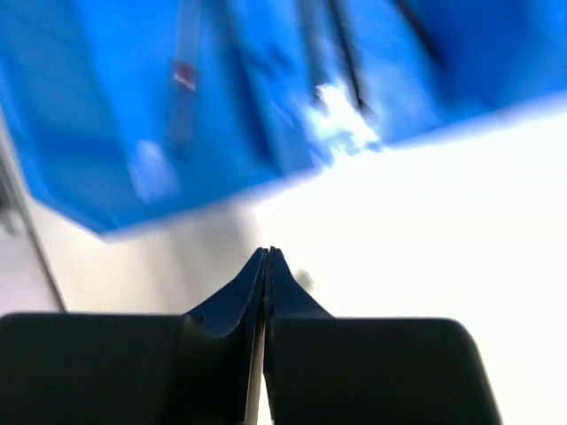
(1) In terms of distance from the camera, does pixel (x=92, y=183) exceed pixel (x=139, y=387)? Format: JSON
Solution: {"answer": true}
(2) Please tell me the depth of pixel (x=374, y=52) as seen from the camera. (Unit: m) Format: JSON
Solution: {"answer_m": 0.289}
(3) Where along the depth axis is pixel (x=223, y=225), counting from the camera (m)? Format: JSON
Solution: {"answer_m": 0.307}
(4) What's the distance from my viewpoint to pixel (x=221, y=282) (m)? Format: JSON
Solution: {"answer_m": 0.313}
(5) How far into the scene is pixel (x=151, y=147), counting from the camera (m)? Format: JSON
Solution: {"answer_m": 0.300}
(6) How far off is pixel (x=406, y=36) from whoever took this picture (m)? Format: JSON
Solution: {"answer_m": 0.287}
